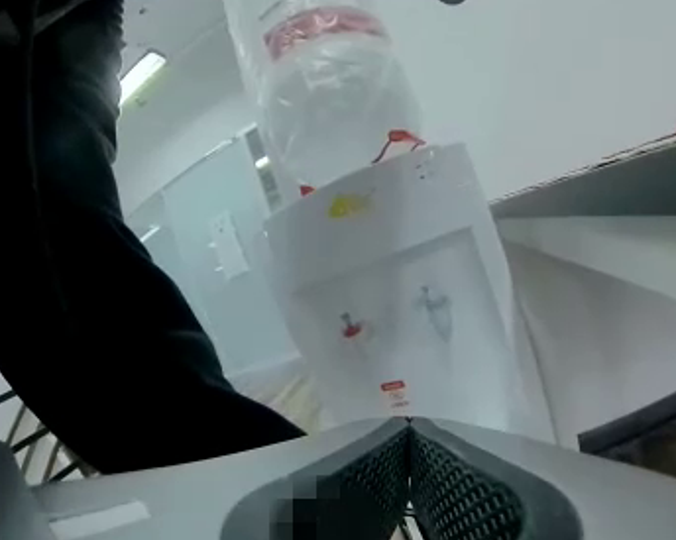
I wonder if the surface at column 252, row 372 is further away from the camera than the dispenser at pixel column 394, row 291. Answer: yes
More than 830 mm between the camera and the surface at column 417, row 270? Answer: no
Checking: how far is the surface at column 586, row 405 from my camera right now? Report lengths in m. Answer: 0.555 m, roughly.
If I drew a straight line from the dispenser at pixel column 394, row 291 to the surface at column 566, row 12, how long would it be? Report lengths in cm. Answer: Looks like 79.2 cm.
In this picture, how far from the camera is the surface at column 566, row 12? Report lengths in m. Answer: Close to 0.431 m.
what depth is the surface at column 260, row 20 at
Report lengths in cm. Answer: Depth: 39.4 cm.
